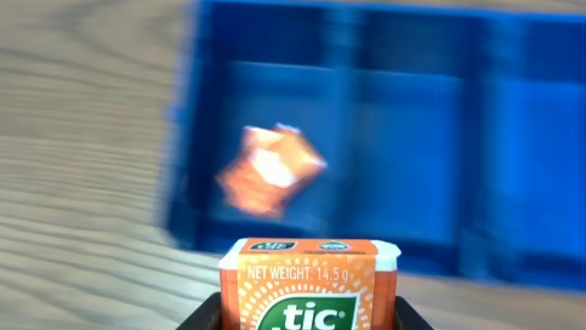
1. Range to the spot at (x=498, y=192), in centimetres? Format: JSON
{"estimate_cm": 22.2}
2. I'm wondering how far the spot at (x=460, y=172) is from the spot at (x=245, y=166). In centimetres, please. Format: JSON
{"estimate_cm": 16.1}
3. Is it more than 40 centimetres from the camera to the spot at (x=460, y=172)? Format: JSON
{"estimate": false}
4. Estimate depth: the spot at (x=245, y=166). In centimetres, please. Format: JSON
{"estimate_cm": 29.0}
